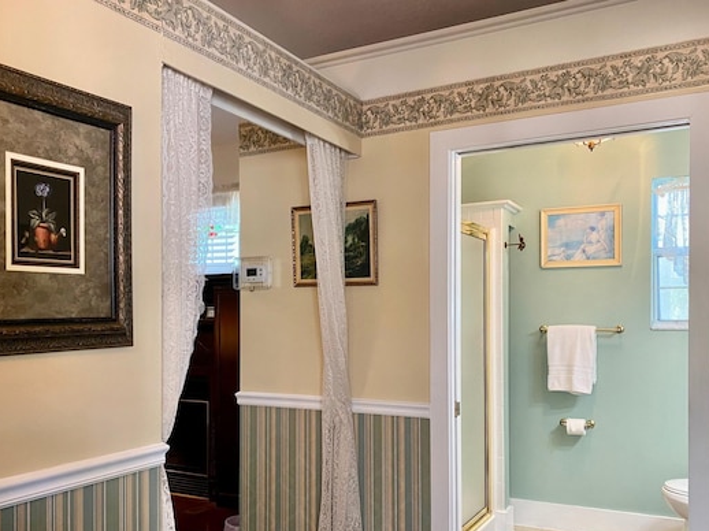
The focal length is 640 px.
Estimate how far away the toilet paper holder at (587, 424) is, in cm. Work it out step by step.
Opposite edges: (559, 421), (595, 424)
Actual span ≈ 22.9 cm
Span in the image = √((595 - 559)² + (424 - 421)²) = 36 px
Distance = focal length × actual span / span in the image = 640 × 22.9 / 36 = 407.1 cm
